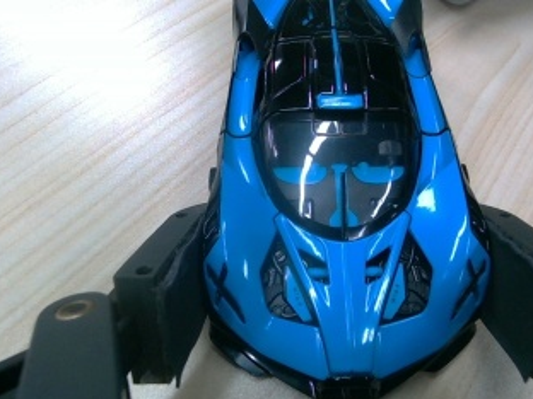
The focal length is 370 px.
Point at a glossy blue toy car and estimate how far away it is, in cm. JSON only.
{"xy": [345, 242], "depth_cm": 7.7}
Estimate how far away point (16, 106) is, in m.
0.138
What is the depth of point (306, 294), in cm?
7.4
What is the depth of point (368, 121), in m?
0.084
